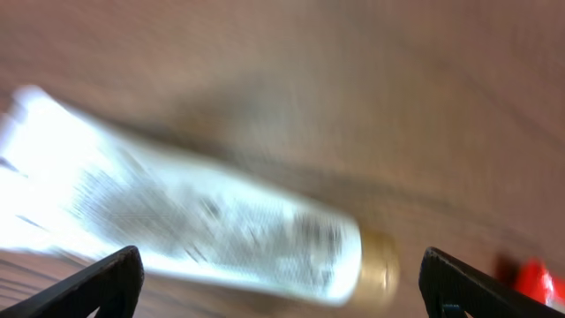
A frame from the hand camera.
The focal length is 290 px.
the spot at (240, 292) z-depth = 18.3 cm.
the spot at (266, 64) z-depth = 18.0 cm.
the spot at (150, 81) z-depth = 16.5 cm.
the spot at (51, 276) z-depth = 15.8 cm.
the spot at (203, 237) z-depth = 17.6 cm.
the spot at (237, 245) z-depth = 18.1 cm.
